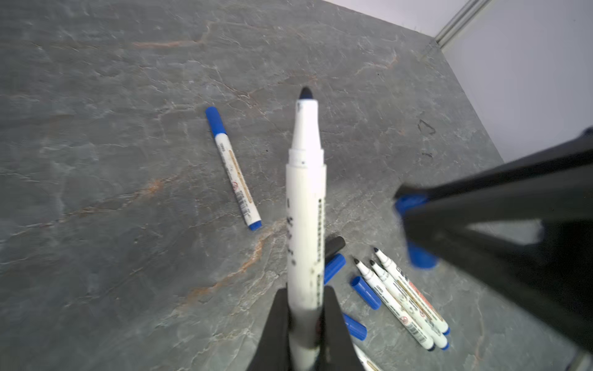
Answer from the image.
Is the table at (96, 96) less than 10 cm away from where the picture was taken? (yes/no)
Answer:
No.
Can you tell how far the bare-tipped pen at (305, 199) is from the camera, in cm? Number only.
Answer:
6.1
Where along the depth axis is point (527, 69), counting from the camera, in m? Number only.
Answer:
0.466
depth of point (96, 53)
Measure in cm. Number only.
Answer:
21.9
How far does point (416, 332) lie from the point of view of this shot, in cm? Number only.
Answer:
23.1
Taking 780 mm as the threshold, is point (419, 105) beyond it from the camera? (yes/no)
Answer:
No.
